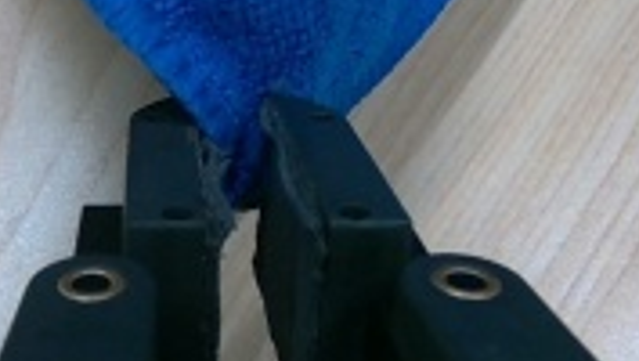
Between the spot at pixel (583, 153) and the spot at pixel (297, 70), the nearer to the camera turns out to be the spot at pixel (297, 70).
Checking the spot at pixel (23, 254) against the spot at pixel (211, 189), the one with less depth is the spot at pixel (211, 189).
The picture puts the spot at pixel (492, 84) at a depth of 0.154 meters.
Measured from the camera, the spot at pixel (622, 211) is 0.145 meters away.
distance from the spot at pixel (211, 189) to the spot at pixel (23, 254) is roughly 0.051 meters
